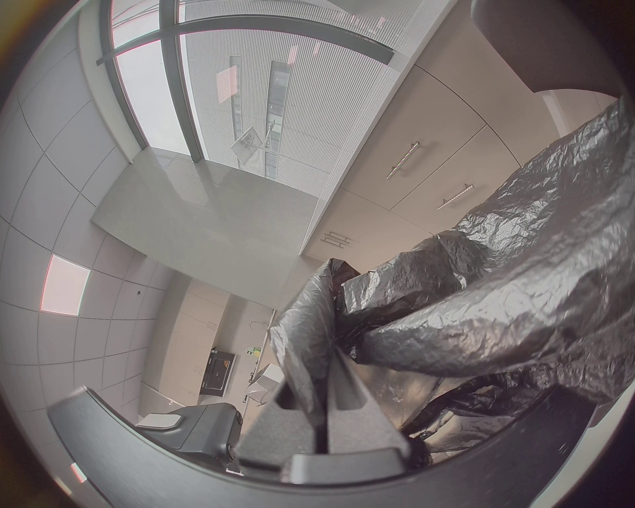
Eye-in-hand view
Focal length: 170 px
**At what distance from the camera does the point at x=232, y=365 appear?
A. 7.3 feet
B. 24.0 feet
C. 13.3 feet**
A.

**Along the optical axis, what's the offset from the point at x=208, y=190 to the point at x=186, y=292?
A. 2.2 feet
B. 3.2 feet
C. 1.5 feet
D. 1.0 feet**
B.

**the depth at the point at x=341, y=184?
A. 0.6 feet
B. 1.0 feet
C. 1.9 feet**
C.

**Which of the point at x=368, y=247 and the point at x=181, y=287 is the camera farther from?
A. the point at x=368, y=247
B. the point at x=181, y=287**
B.

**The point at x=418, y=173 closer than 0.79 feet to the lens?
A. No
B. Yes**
A.

